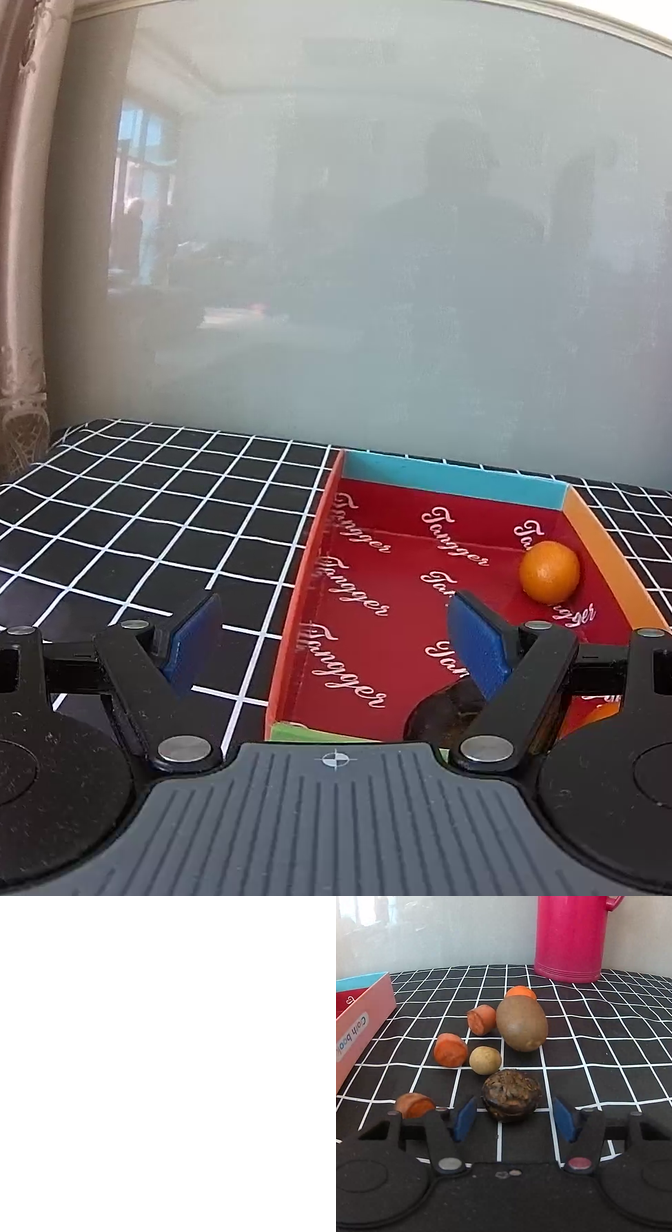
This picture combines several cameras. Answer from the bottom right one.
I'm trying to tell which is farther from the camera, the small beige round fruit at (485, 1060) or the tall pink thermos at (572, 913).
tall pink thermos
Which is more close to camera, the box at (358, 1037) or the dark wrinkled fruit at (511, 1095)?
dark wrinkled fruit
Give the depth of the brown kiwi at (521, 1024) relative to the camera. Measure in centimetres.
19.4
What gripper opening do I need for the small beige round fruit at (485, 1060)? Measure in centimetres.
2.8
